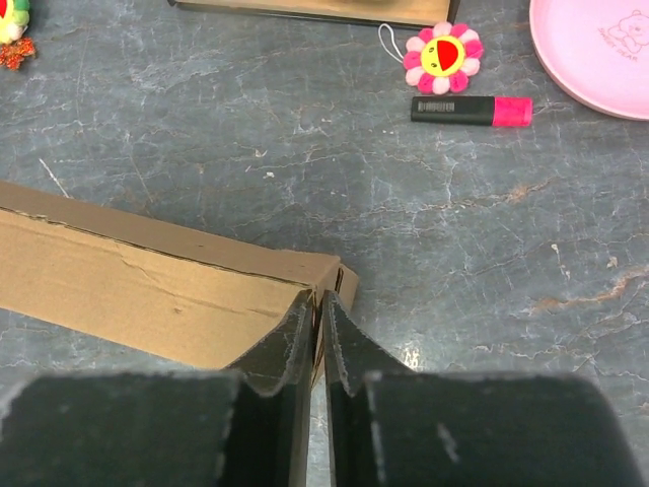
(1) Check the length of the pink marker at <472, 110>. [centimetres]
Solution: Around 10.6 cm, longest side.
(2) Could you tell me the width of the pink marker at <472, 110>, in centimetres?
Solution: It measures about 2.5 cm.
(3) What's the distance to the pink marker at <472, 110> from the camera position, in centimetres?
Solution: Looks like 35.6 cm.
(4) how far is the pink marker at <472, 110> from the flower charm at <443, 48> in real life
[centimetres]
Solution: Roughly 6.5 cm in a straight line.
